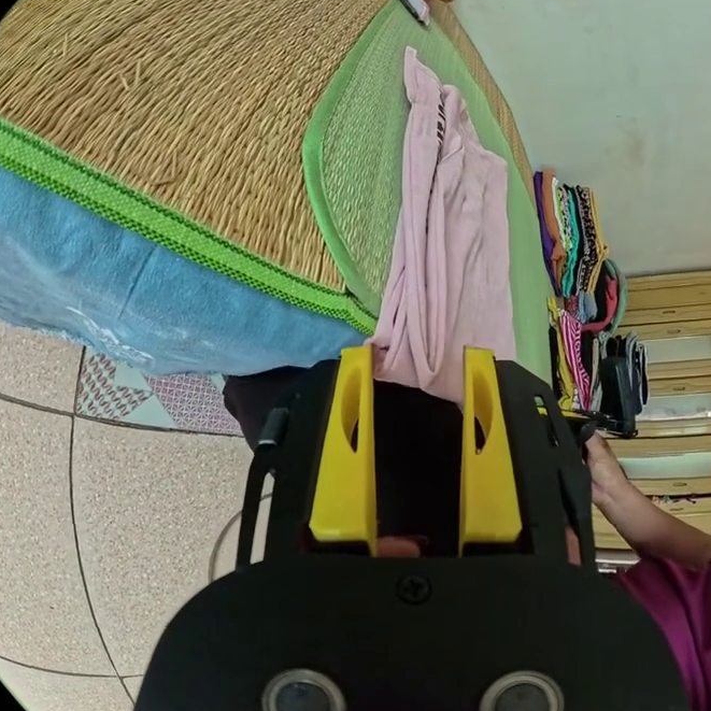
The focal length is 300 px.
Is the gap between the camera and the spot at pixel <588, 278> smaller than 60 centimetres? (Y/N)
N.

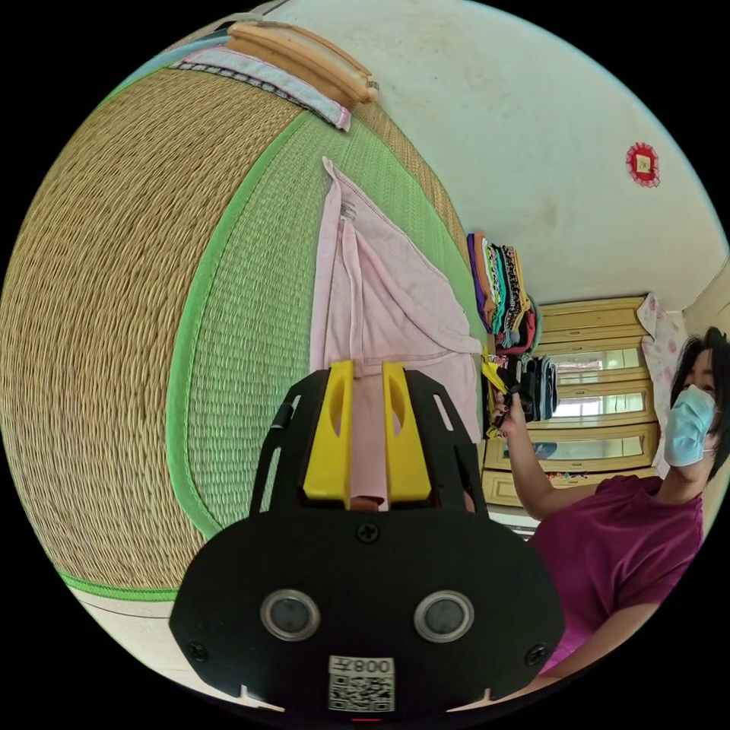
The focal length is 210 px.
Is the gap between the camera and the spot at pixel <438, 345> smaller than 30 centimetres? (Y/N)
N.

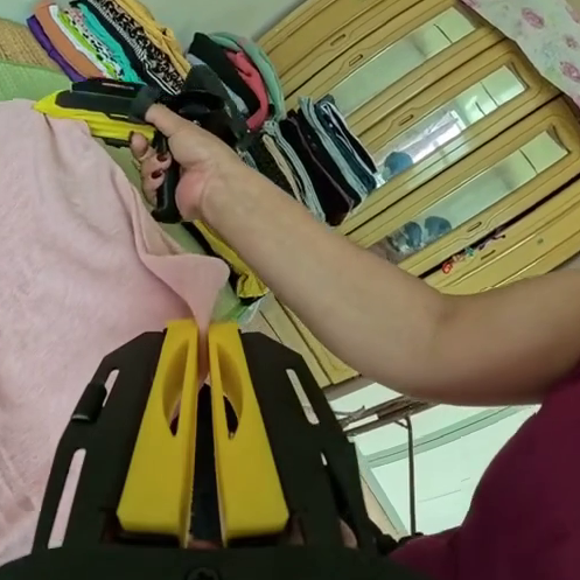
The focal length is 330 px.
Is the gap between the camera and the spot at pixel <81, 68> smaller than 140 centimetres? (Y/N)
Y.

